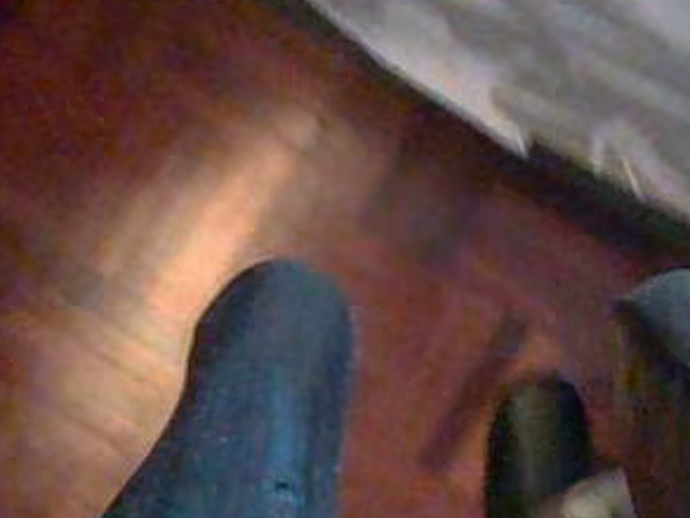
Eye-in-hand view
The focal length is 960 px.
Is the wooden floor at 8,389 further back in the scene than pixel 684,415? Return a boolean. true
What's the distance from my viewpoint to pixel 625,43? about 32.0 centimeters
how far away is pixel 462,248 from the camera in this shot about 66.3 centimeters
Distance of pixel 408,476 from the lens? about 66.9 centimeters
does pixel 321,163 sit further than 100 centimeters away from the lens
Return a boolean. false
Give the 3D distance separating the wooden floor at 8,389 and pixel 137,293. about 11.9 centimeters
